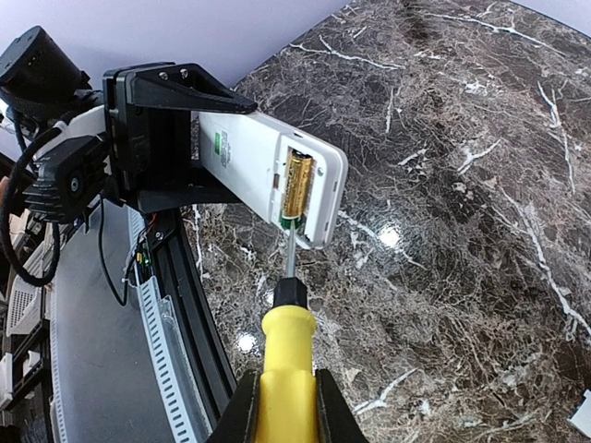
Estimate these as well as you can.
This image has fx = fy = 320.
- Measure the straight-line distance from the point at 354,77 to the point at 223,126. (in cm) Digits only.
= 34.7
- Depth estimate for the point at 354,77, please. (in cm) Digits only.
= 45.9
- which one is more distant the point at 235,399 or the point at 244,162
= point at 244,162
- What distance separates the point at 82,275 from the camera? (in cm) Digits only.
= 60.6
